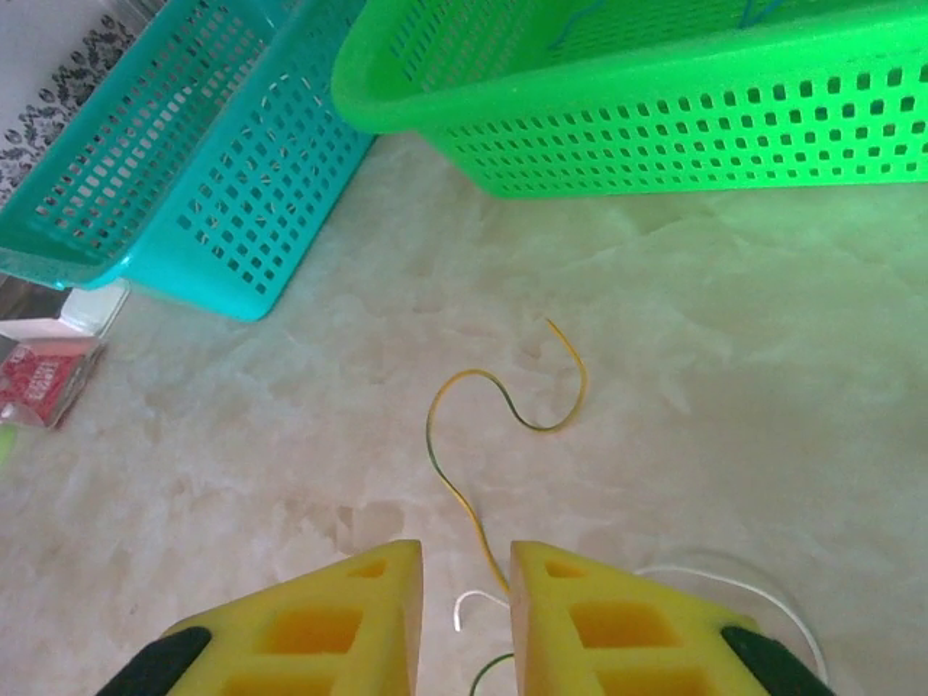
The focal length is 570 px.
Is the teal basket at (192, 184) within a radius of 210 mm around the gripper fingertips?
no
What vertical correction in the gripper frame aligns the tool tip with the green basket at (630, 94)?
68 mm up
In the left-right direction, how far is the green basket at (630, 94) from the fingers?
52 mm right
